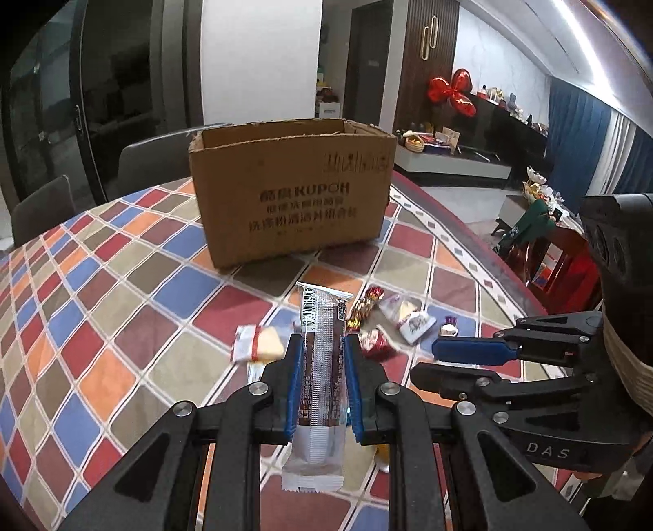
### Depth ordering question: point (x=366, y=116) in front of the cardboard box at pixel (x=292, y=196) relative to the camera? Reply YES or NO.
NO

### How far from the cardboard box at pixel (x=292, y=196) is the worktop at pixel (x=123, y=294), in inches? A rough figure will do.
Close to 10 inches.

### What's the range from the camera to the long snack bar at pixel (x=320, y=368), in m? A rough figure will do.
The depth is 0.11 metres.

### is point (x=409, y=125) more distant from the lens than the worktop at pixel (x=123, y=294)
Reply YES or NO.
YES

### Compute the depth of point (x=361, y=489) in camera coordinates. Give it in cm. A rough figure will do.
That's 14 centimetres.

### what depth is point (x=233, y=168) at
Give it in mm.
Point (x=233, y=168) sits about 214 millimetres away.

